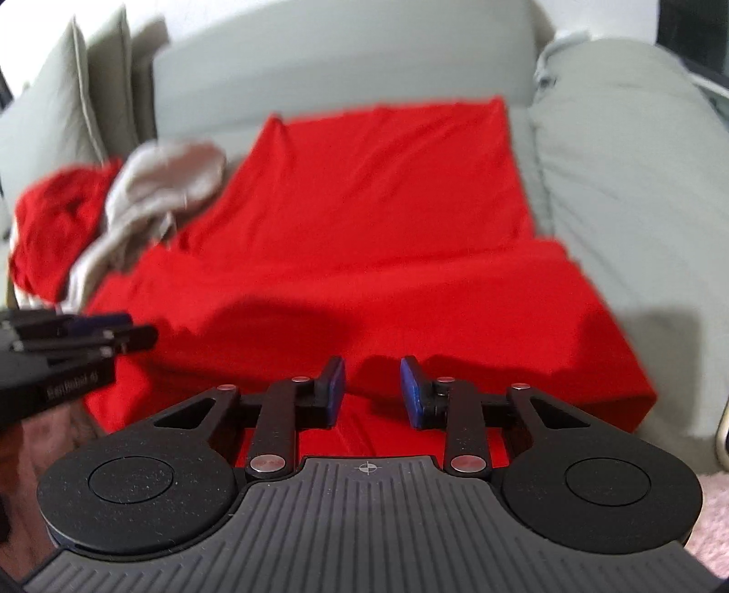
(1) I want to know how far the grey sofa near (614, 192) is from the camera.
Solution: 269 millimetres
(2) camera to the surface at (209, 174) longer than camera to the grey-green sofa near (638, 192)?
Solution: yes
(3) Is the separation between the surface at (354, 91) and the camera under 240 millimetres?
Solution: no
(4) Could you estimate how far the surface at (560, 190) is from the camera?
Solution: 329 millimetres
